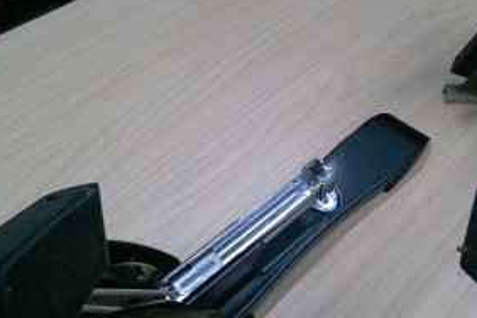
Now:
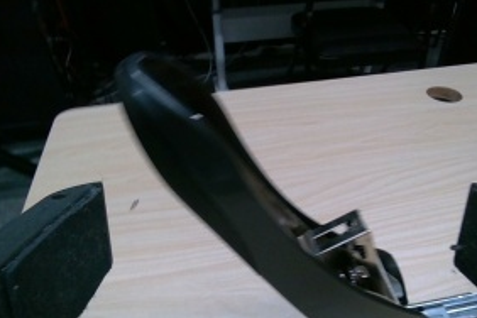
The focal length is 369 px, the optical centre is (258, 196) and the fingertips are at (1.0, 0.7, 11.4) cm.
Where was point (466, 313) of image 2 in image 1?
[237, 248]
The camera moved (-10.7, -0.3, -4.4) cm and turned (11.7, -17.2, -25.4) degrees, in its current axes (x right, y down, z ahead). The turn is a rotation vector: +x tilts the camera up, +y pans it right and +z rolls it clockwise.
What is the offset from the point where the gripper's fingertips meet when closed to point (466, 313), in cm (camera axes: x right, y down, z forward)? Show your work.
Match in image 1: (237, 248)
Lens distortion: small
With the camera's turn undone = (237, 248) rotated by (-11.7, 17.2, 25.4) degrees = (308, 338)
Disparity in x = 308 − 466 = -158 px
Pixels from centre = 308 − 258 = 50 px
Depth = (focal length × move right − pixels from centre × move ahead) / disparity = (369 × (-10.7) − 50 × (-4.4)) / (-158) = (-3948.3 − (-220)) / (-158) = -3728.3 / (-158) = 23.6 cm
Right of the camera ≈ 13.4 cm
Down from the camera ≈ 7.6 cm
From the fingertips = (right, down, depth) − fingertips = (13.4, 7.6, 23.6) − (1.0, 0.7, 11.4) = (12.4, 6.9, 12.2) cm
If I closed now, would that point be between the fingertips? no
